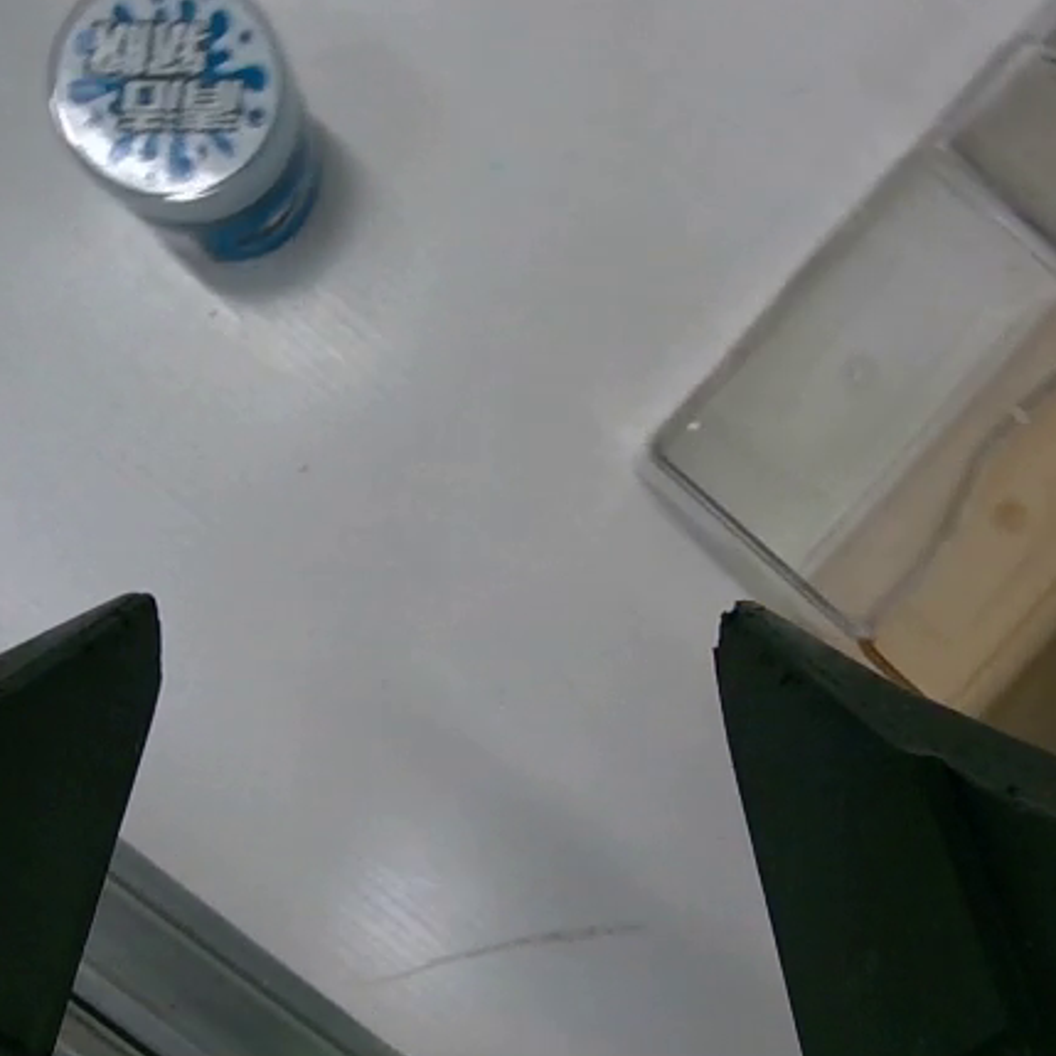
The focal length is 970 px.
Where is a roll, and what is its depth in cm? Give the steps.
Position in the image: (178, 99)
Edge pixels: (117, 188), (272, 33)
Apparent span = √((272 - 117)² + (188 - 33)²) = 219 px
Real span ≈ 5.8 cm
Depth = focal length · real span / apparent span = 970 · 5.8 / 219 = 25.7 cm
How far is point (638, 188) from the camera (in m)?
0.328
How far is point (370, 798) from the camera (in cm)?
32.8
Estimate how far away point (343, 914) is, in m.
0.329
